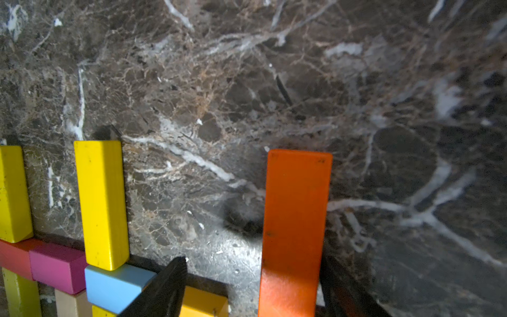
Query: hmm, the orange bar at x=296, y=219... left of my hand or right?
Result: right
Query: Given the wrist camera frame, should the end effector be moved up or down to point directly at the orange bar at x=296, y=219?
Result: up
